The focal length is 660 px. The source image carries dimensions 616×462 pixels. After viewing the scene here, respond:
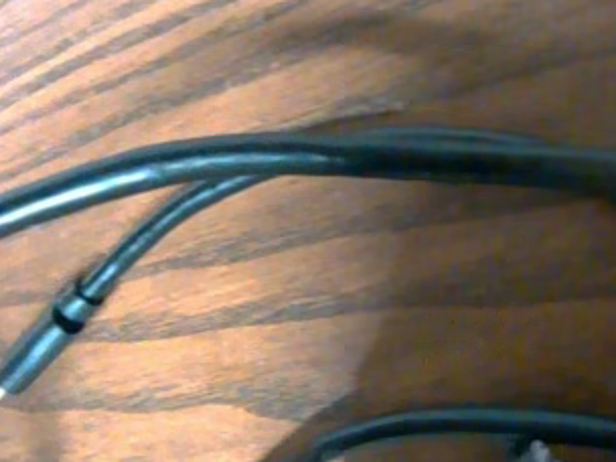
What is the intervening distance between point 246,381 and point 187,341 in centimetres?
1.4

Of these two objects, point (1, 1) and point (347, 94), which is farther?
point (1, 1)

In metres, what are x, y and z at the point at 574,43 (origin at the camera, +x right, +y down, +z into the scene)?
(0.036, -0.026, 0.087)

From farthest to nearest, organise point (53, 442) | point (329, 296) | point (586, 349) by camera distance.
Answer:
point (53, 442) → point (329, 296) → point (586, 349)

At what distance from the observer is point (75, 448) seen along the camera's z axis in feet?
0.45

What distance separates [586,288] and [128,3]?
0.313 feet

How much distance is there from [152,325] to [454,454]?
0.200 ft

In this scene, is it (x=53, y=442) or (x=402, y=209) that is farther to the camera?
(x=53, y=442)

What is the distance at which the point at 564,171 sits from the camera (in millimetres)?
85

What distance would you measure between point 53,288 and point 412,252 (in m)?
0.08

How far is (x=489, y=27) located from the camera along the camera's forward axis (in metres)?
0.09

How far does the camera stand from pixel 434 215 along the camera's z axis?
97mm

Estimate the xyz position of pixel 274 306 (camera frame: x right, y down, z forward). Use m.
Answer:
(-0.005, 0.013, 0.112)

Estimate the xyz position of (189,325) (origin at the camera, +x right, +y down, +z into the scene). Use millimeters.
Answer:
(-21, 17, 122)

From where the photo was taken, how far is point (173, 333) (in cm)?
12.4

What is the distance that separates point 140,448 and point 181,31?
0.08 meters

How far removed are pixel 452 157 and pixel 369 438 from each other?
0.05 meters

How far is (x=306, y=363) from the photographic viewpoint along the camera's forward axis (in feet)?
0.36

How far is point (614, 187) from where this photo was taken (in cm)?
8.2

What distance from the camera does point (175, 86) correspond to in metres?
0.12

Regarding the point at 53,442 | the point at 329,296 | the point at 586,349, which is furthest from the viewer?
the point at 53,442

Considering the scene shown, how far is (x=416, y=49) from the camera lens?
9.9 cm

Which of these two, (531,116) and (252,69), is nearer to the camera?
(531,116)
